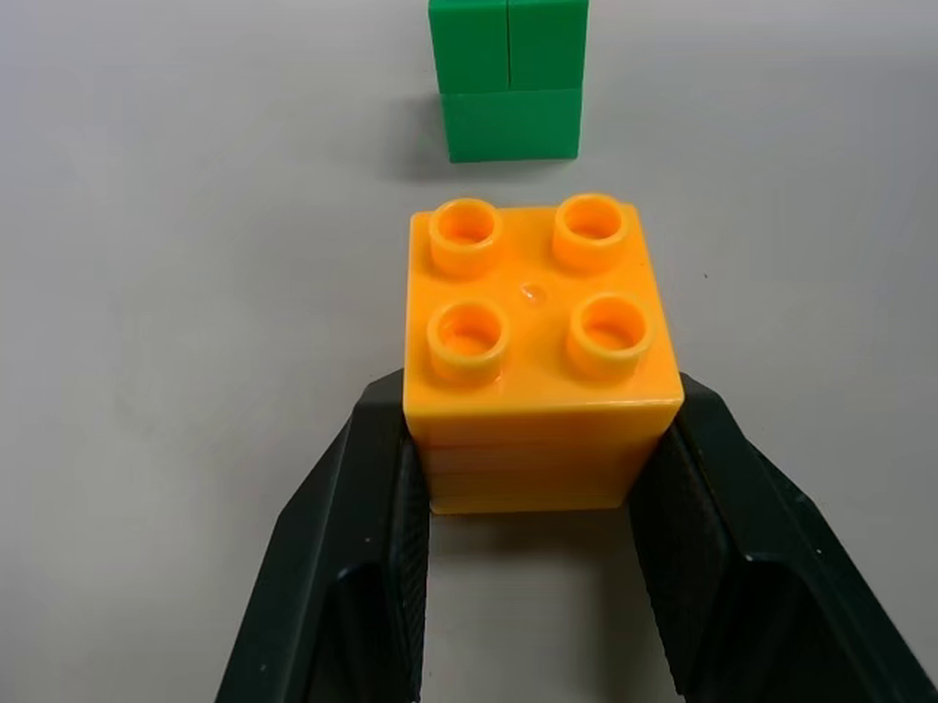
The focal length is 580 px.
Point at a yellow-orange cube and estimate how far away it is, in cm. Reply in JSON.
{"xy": [537, 352], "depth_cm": 7.2}
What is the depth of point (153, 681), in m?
0.08
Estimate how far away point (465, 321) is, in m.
0.07
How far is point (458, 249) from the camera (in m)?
0.08
